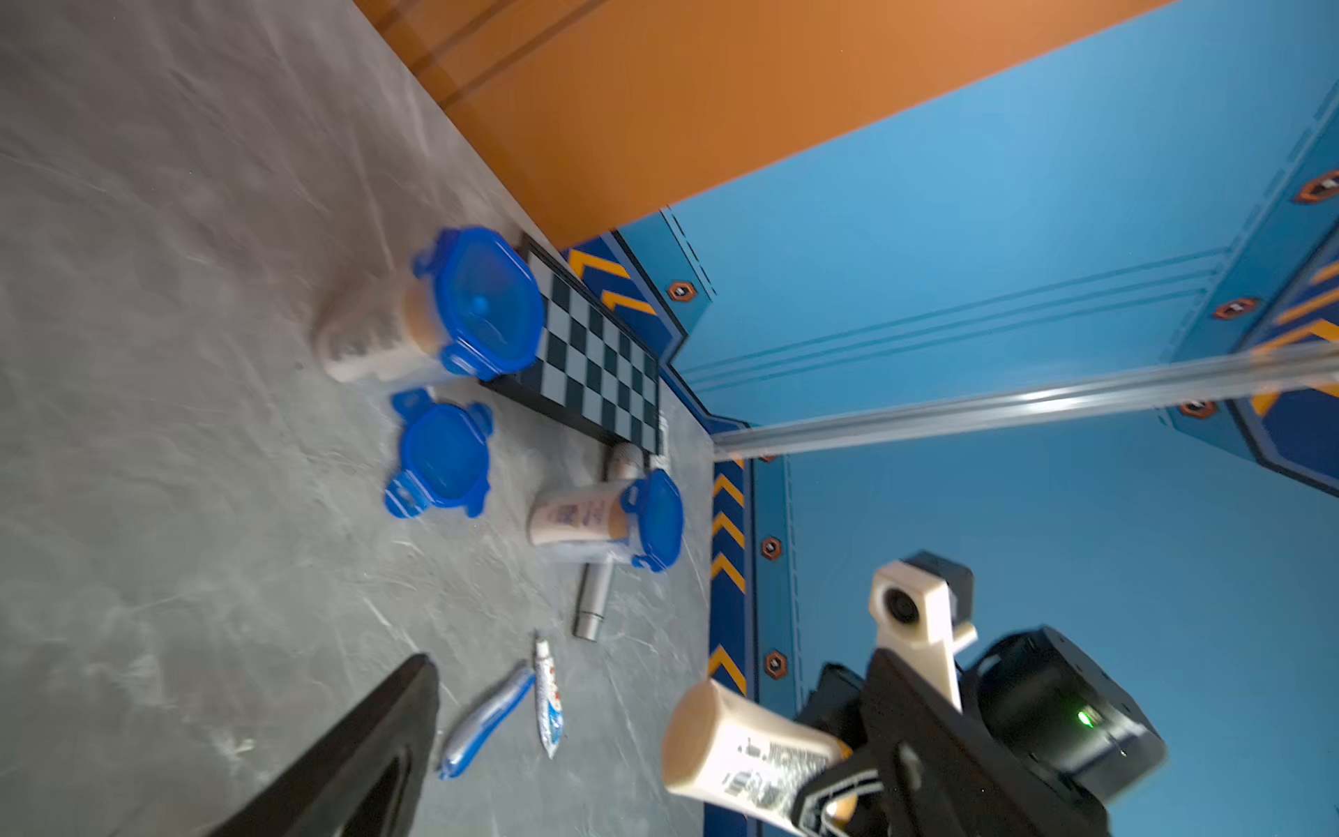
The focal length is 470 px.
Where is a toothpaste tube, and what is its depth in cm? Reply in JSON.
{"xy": [546, 681], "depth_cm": 46.3}
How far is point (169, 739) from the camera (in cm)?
24.2
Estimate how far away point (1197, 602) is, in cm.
64.5
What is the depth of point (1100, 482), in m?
0.745
